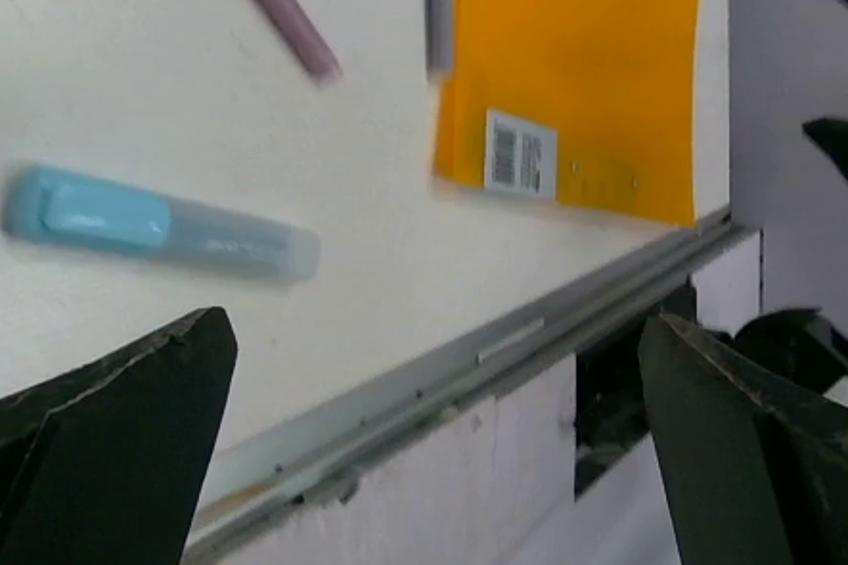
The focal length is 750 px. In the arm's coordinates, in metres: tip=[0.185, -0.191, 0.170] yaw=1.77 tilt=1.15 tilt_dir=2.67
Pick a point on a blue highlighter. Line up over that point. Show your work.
Blue highlighter: at (159, 221)
Where the gripper would land: (59, 267)
Offset right in the image ~ 0.025 m
Offset up in the image ~ 0.014 m
Image right, in the arm's axes = (cos(yaw), sin(yaw)) = (cos(1.77), sin(1.77)) = (-0.198, 0.980)
Image up, in the arm's axes = (-sin(yaw), cos(yaw)) = (-0.980, -0.198)
Move = offset right * image right + offset up * image up = 0.025 * (-0.198, 0.980) + 0.014 * (-0.980, -0.198) = (-0.019, 0.022) m
New position = tip + move = (0.185, -0.191) + (-0.019, 0.022) = (0.166, -0.169) m
Distance to move = sqrt((-0.019)**2 + 0.022**2) = 0.029 m
Lined up to begin with (within 0.02 m)? 0.029 >= 0.02, so no
